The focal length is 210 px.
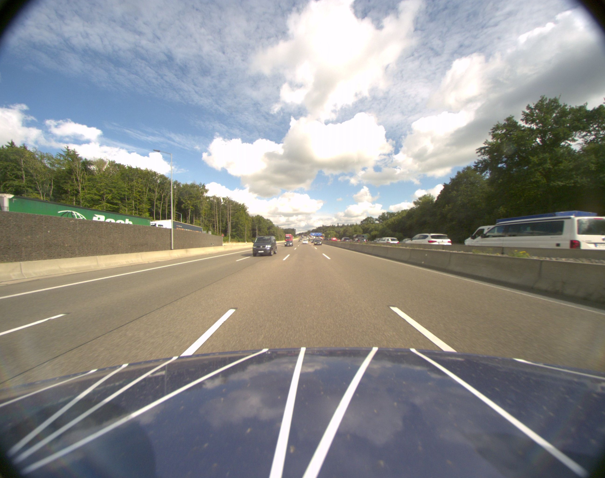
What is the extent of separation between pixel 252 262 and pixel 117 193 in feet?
264

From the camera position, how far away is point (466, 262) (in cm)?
816

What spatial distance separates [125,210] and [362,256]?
8610 centimetres

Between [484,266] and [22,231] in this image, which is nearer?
[484,266]

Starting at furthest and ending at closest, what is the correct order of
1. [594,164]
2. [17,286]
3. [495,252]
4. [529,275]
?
[594,164]
[17,286]
[495,252]
[529,275]

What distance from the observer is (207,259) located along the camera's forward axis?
19.5 meters

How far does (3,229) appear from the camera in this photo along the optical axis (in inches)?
469

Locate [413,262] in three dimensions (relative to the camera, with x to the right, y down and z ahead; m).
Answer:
(6.32, 1.32, 12.08)

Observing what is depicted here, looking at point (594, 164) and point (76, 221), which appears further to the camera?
point (594, 164)

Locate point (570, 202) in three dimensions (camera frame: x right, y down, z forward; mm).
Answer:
(40587, -5428, 31984)

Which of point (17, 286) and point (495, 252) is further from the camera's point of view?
point (17, 286)

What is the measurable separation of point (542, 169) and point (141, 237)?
60.9 m

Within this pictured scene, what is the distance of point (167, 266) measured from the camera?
15.4m

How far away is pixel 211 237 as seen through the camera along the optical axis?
4217 cm

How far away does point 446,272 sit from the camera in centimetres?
903

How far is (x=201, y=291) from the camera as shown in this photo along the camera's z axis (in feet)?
23.8

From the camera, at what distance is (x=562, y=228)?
24.4ft

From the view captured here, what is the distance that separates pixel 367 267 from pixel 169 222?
31140 mm

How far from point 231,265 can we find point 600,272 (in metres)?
15.3

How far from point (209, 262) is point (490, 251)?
16.9 m

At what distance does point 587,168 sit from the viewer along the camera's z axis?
28747 millimetres

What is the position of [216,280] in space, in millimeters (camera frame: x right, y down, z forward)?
(-3685, 1794, 9187)

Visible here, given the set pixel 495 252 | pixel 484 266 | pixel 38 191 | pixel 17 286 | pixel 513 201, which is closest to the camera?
pixel 484 266
